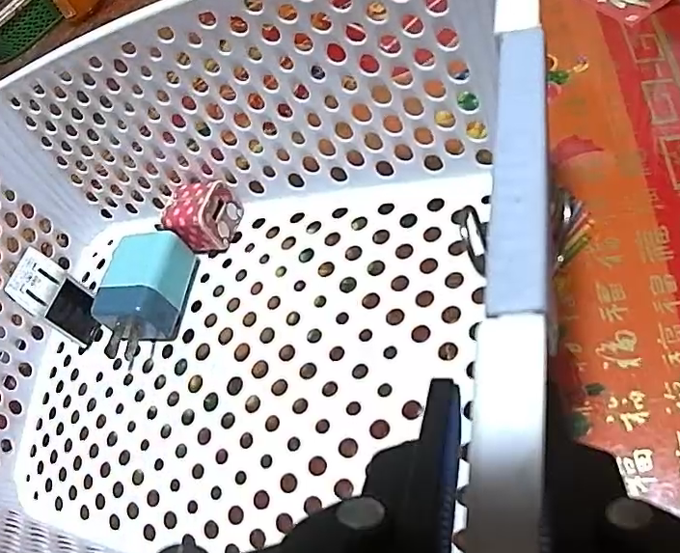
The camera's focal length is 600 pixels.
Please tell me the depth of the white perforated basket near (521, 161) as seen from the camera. 10.5 centimetres
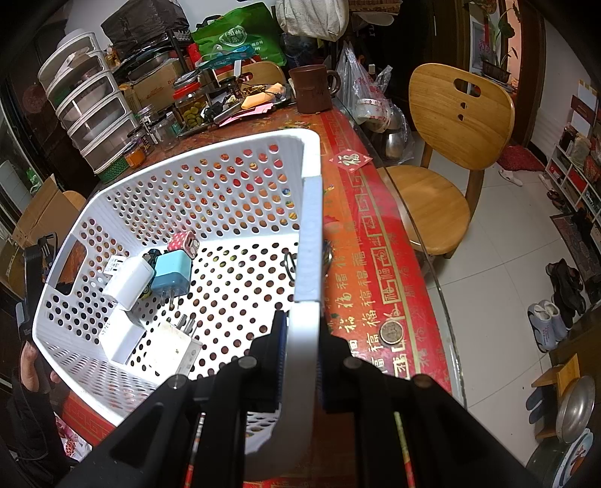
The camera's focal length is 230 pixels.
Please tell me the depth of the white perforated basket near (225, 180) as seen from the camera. 21.3 centimetres
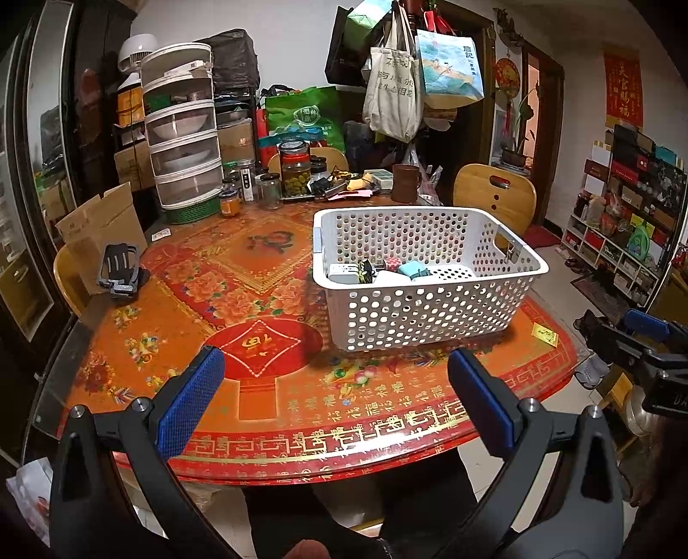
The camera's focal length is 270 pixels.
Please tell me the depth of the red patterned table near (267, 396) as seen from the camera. 29.2 centimetres
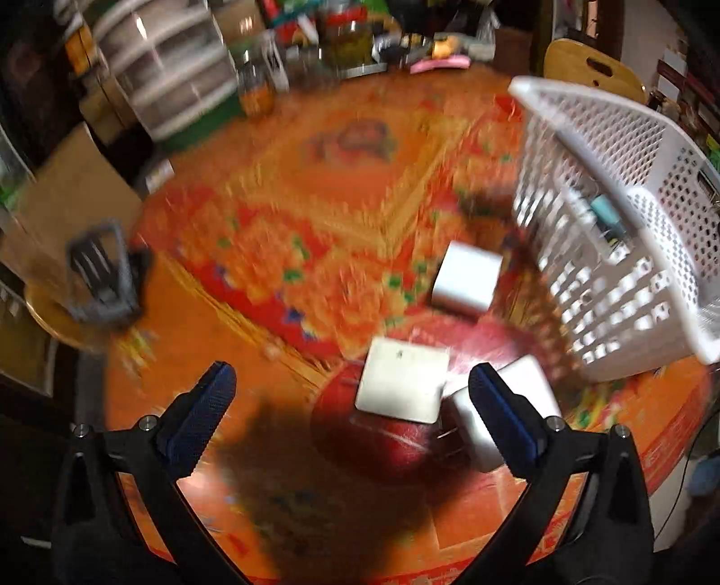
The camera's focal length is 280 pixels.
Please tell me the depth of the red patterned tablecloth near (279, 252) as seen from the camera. 26.3 centimetres
